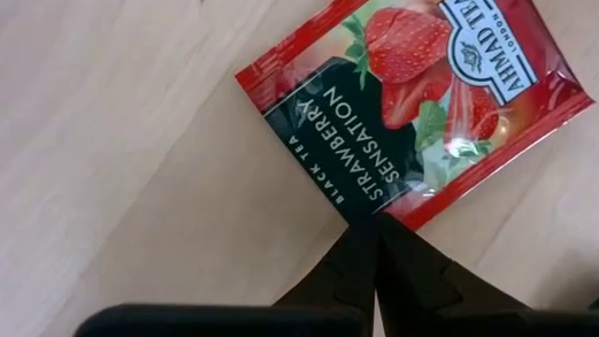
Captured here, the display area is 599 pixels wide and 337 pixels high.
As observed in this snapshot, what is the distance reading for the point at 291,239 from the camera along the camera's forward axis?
0.097 metres

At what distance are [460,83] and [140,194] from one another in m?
0.083

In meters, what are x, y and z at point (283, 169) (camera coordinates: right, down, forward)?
(-0.004, 0.000, 0.094)

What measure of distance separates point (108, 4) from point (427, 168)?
8.4 centimetres

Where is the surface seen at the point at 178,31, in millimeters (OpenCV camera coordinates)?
(-28, -32, 87)

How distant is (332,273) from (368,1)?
6.3cm

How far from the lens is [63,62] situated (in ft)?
0.283

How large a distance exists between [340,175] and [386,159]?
0.040ft

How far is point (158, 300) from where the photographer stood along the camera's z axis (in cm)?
9.7

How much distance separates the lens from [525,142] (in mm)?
93

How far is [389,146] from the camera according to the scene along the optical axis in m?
0.091

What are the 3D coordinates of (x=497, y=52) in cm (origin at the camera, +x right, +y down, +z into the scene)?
(5.0, -2.9, 8.9)

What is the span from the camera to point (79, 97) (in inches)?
3.45

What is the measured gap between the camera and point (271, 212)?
0.314 feet

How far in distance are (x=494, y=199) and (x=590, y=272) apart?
4.3 centimetres

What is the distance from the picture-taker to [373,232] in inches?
3.52

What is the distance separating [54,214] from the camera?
3.59 inches

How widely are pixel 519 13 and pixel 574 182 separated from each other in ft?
0.169
